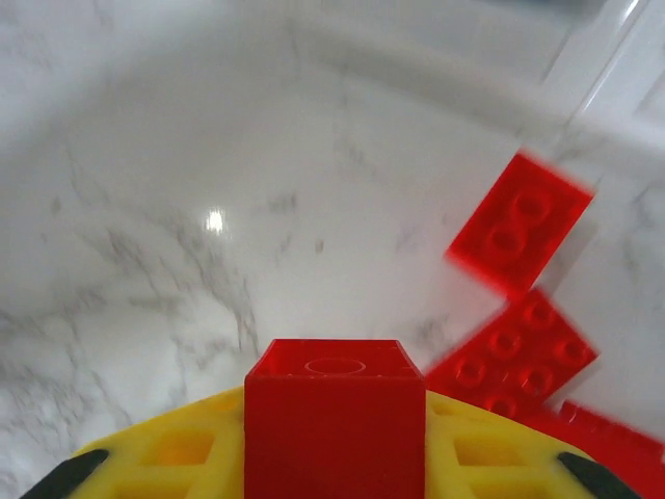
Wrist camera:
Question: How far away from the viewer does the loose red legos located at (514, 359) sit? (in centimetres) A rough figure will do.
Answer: 14

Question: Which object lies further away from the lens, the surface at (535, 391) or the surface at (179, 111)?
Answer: surface at (179, 111)

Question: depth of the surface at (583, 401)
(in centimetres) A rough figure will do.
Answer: 16

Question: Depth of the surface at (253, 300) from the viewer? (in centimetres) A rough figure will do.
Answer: 18

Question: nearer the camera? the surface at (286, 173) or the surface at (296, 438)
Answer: surface at (296, 438)

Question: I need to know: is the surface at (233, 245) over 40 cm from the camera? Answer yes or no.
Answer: No

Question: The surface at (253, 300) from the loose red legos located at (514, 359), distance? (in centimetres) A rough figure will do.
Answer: 11

